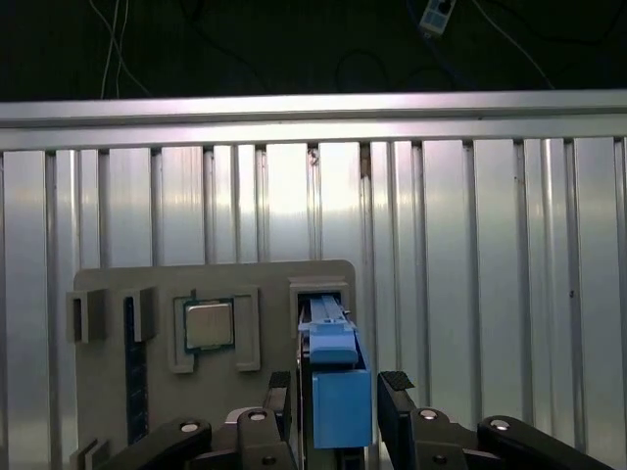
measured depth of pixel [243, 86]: 111.9 centimeters
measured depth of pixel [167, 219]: 29.4 centimeters
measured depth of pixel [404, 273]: 29.7 centimeters
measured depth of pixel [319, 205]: 29.9 centimeters
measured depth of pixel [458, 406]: 29.5 centimeters
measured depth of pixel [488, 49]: 113.8 centimeters
